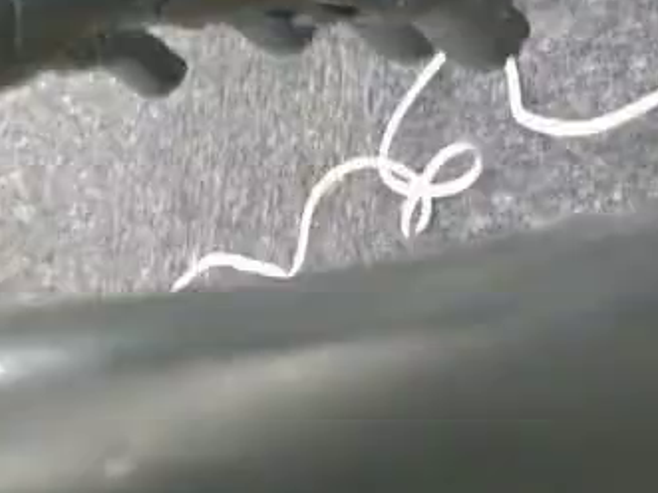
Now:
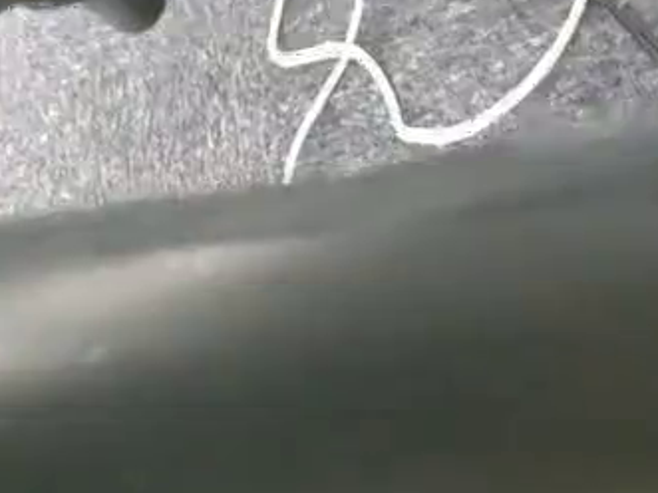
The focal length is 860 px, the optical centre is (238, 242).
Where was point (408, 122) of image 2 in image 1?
[528, 106]
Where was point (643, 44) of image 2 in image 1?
out of view
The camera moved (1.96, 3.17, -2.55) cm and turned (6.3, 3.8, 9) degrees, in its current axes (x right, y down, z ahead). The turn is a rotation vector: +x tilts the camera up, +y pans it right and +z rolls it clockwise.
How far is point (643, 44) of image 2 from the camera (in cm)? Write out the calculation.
In image 1: out of view, so can't triangulate
Depth ≈ 48.7 cm
